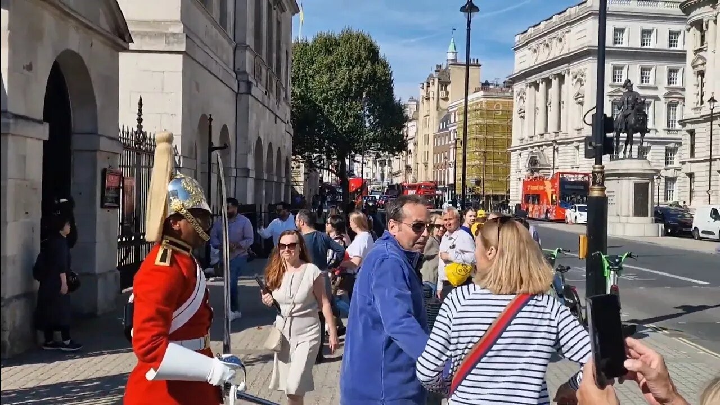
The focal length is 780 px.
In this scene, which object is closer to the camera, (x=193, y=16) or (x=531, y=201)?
(x=193, y=16)

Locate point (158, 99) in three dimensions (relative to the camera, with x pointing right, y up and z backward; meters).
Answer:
(-3.88, 1.97, -14.98)

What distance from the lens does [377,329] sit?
3656mm

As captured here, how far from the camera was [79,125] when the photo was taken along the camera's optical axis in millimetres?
10969

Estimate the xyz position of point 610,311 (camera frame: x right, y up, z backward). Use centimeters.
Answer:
(74, -32, -230)

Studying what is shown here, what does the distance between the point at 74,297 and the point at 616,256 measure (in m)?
7.43

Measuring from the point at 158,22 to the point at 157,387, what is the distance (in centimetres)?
1258

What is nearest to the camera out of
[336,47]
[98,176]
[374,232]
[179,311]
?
[179,311]

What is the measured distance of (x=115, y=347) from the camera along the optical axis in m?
9.06

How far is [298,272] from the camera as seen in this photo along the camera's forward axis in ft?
20.0

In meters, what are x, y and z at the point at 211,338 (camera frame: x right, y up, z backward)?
(-1.81, -1.66, -9.50)

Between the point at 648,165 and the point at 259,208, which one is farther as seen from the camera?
the point at 648,165

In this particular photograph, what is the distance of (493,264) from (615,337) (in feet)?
3.21

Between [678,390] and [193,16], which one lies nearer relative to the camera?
[678,390]

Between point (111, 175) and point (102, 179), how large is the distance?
278mm

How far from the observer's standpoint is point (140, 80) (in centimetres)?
1490

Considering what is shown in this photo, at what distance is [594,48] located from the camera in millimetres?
77875

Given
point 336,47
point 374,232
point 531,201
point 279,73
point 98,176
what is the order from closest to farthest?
point 98,176 < point 374,232 < point 279,73 < point 336,47 < point 531,201

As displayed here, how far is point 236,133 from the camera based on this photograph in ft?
72.7

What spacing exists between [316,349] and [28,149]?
4578 mm

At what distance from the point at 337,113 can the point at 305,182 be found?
22030 millimetres

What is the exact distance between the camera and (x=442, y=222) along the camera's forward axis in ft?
32.7

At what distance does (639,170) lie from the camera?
33.5 metres
